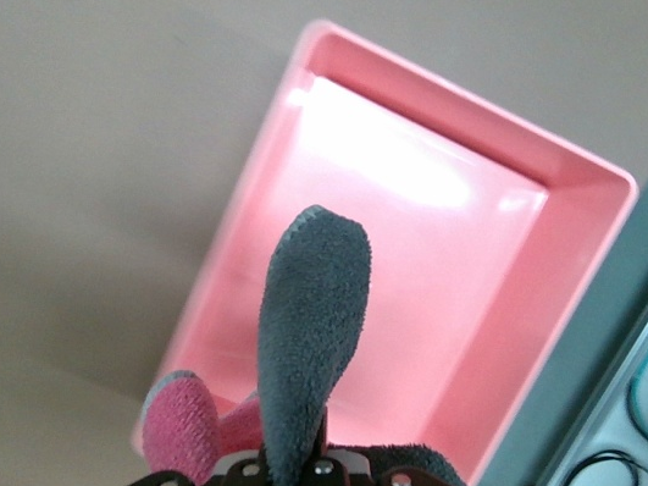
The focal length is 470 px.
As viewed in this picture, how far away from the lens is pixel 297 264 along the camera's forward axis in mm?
146

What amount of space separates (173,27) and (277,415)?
36.5 cm

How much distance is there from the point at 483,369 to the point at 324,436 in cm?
29.9

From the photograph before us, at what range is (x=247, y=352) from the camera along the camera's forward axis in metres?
0.43

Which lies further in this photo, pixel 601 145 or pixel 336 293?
pixel 601 145

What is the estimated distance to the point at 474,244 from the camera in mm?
419

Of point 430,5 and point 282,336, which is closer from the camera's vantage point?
point 282,336

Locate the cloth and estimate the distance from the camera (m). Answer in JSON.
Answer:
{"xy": [311, 327], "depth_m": 0.134}

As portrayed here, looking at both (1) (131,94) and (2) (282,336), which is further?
(1) (131,94)

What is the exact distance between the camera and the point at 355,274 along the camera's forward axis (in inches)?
5.97

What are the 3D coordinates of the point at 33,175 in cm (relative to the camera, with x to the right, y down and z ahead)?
(-24.8, -5.8, 40.5)

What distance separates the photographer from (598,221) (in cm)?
34.2

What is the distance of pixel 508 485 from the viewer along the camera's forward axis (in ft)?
1.50

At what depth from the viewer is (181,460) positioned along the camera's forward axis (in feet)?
0.50

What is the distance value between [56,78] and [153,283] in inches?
7.37

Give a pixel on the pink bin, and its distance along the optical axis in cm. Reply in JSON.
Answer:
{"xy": [572, 265], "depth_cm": 34.8}

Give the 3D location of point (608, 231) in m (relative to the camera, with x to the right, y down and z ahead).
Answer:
(0.200, -0.008, 0.327)

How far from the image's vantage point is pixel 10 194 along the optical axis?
40.7 centimetres

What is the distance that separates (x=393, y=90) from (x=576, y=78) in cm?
16.7
